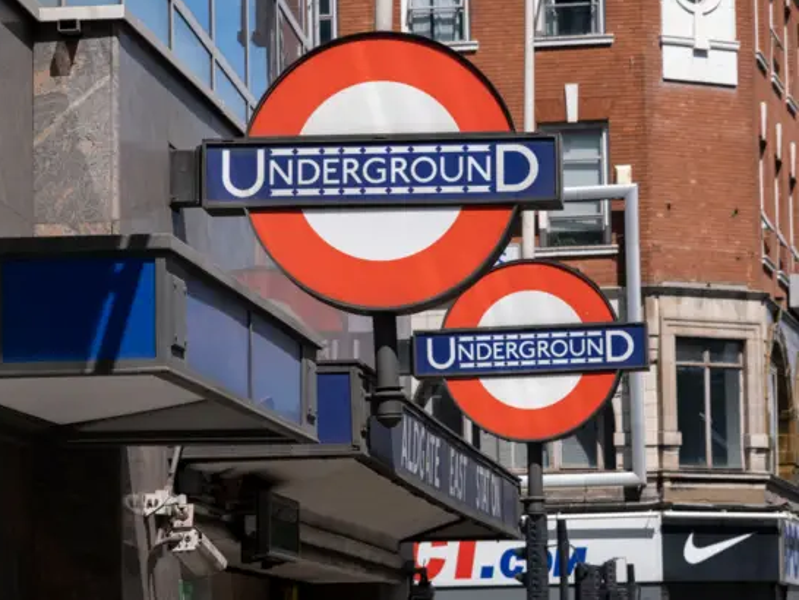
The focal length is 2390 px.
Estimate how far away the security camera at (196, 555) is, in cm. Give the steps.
Edges: (171, 531), (217, 572)
Physical span ≈ 35.2 cm
Apparent span = √((217 - 171)² + (572 - 531)²) = 62 px
Depth = focal length × physical span / apparent span = 2390 × 35.2 / 62 = 1356.9 cm
